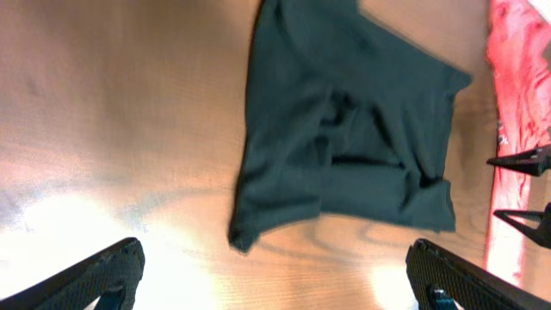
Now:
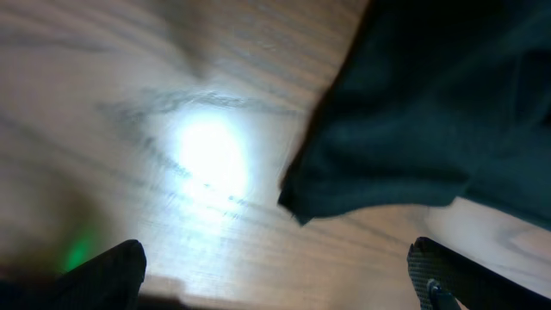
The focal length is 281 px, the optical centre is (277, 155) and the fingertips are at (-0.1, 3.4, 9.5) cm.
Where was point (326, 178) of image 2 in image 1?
[252, 213]
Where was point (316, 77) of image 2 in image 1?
[232, 167]
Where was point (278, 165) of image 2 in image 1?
[223, 223]
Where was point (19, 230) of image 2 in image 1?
out of view
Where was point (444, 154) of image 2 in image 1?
[303, 189]
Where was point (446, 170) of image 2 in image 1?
[308, 198]
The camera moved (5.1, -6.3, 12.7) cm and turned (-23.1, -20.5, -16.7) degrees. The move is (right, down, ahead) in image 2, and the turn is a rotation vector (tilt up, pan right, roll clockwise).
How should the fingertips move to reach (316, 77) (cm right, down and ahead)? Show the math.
In image 1: (232, 167)
Lens distortion: small
Corrected for the turn = (232, 167) rotated by (23.1, 20.5, 16.7) degrees = (350, 50)
Shift in x = 350 - 316 = 34 px
Pixels from centre = 350 - 277 = 73 px
Depth = (focal length * move right - pixels from centre * move ahead) / shift = (281 * 5.1 - 73 * 12.7) / 34 = (1433.1 - 927.1) / 34 = 506 / 34 = 14.9 cm
Right of the camera = (x - centre x) * depth / focal length = (316 - 277) * 14.9 / 281 = 2.1 cm
Down from the camera = (y - centre y) * depth / focal length = (77 - 155) * 14.9 / 281 = -4.1 cm
Offset = (right, down, depth) - fingertips = (2.1, -4.1, 14.9) - (-0.1, 3.4, 9.5) = (2.2, -7.5, 5.4) cm
If I closed now, would that point be between the fingertips? no
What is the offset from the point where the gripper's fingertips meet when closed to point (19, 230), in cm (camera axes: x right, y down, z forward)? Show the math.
In image 1: out of view, so can't triangulate
Estimated depth ≈ 18.1 cm
Right of the camera ≈ -16.9 cm
Down from the camera ≈ 4.9 cm
Offset = (right, down, depth) - fingertips = (-16.9, 4.9, 18.1) - (-0.1, 3.4, 9.5) = (-16.8, 1.5, 8.6) cm
If I closed now, would that point be between the fingertips? no
